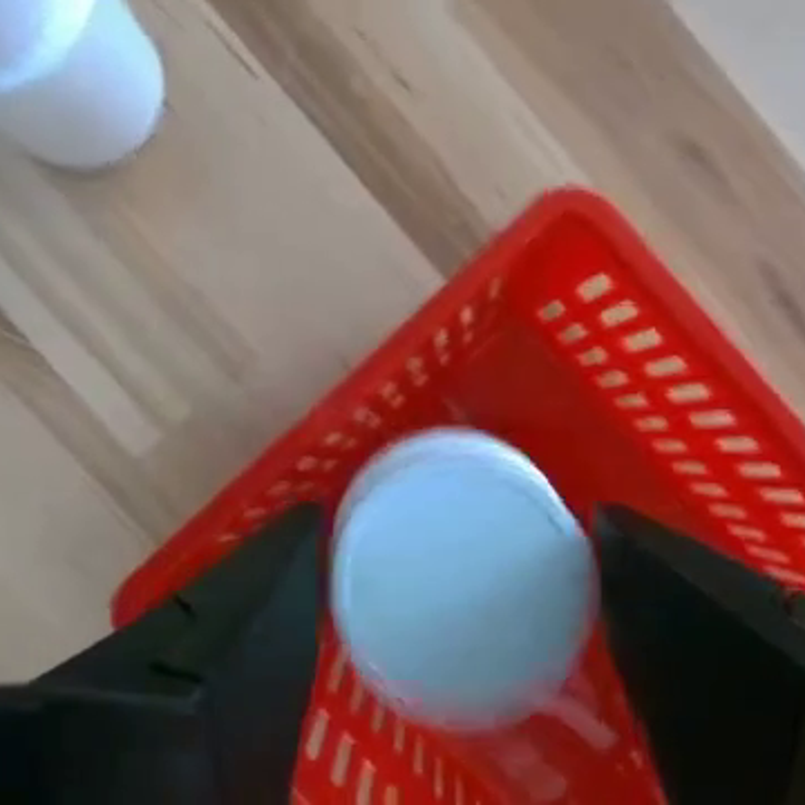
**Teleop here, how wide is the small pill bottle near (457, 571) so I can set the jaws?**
0.036 metres

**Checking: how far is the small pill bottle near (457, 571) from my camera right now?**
0.099 metres

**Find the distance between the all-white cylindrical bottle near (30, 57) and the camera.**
0.125 metres

